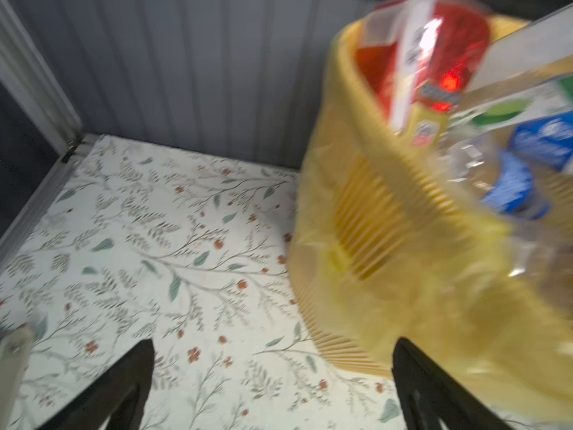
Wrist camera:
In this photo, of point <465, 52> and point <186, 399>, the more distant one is point <186, 399>.
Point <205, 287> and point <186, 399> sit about thirteen centimetres from each other.
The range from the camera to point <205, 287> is thirty-five centimetres.
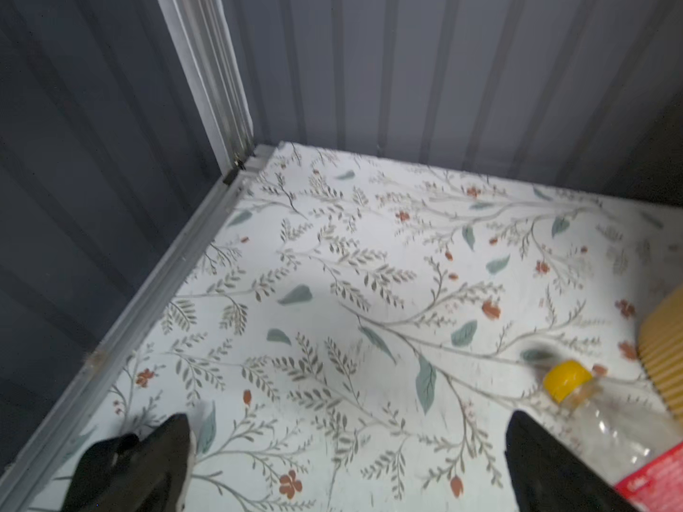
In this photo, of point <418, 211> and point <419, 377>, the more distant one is point <418, 211>.
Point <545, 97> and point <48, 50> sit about forty-four centimetres from each other.
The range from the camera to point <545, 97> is thirty-three centimetres.
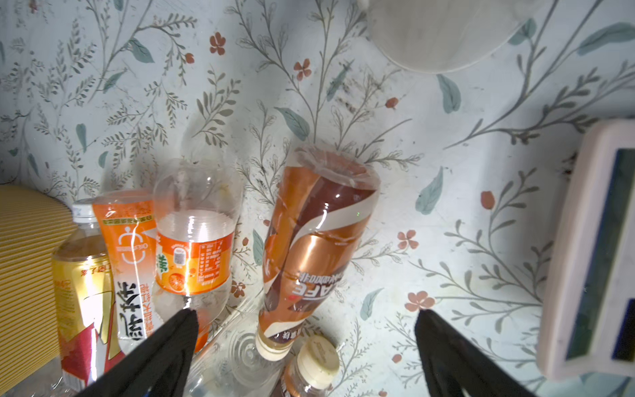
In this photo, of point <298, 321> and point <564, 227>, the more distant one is point <298, 321>.
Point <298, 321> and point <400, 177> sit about twelve centimetres from each other.
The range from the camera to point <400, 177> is sixteen centimetres.
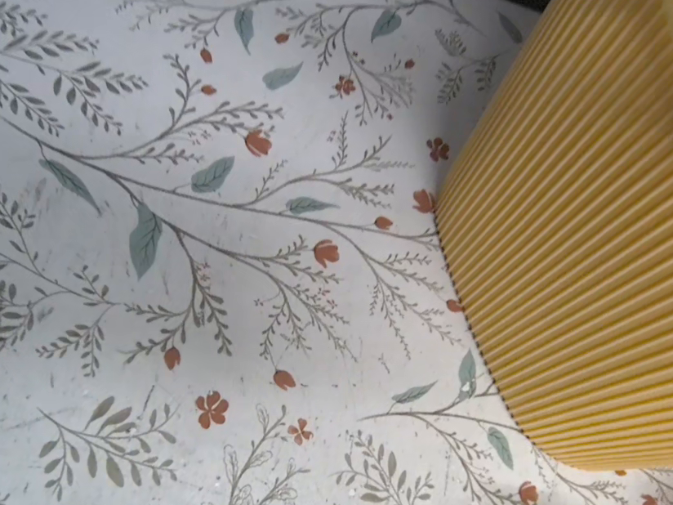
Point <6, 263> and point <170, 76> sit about fourteen centimetres from each other.
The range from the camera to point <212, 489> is twenty-four centimetres.
